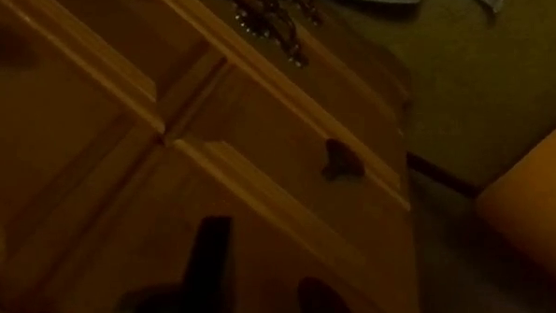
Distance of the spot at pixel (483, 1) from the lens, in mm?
819
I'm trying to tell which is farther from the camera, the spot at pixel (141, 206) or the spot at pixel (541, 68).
spot at pixel (541, 68)
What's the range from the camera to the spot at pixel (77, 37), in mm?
345
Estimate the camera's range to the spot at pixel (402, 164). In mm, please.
570
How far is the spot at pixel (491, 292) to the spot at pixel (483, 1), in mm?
410
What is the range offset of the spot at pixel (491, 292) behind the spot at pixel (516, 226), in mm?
439
